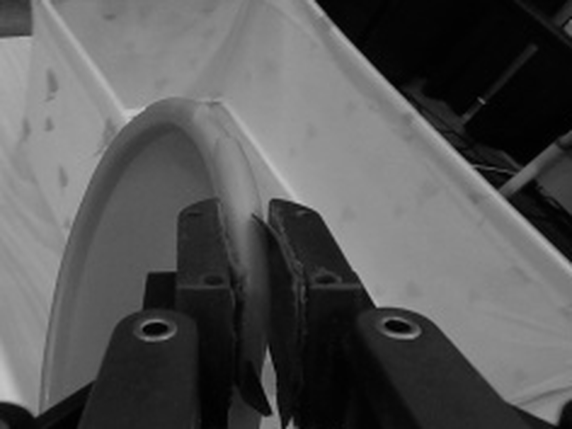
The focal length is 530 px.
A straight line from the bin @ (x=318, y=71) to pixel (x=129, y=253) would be 40 centimetres long.
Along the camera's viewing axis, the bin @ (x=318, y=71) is 55 centimetres out.
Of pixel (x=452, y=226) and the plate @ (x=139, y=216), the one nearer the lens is the plate @ (x=139, y=216).
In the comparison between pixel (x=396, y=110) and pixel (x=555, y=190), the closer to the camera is pixel (x=396, y=110).
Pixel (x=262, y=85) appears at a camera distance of 62 centimetres.
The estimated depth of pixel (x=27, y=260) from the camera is 44 centimetres.
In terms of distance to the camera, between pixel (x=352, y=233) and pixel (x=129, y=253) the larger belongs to pixel (x=352, y=233).
